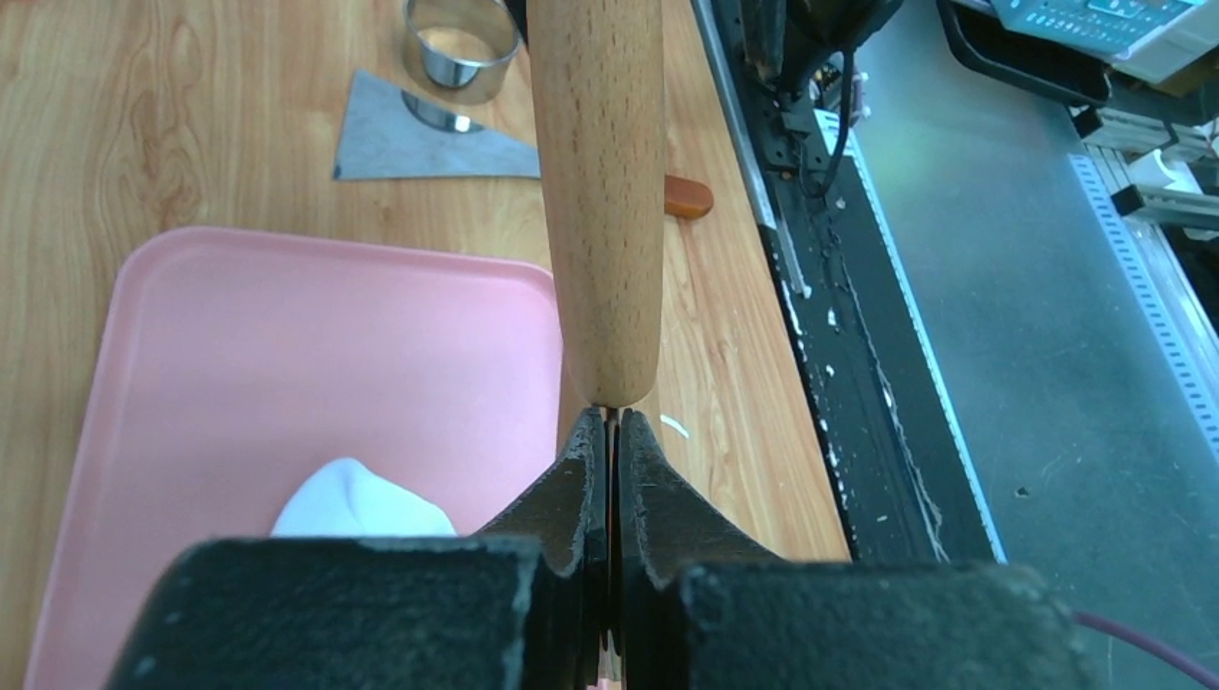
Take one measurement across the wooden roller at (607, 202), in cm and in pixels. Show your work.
True size ~ 2.1 cm
Opposite edges: (544, 205), (662, 200)
Size in the image = sqrt((662 - 544)**2 + (205 - 200)**2) = 118 px
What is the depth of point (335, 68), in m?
0.375
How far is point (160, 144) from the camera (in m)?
0.318
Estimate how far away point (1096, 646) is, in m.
0.440
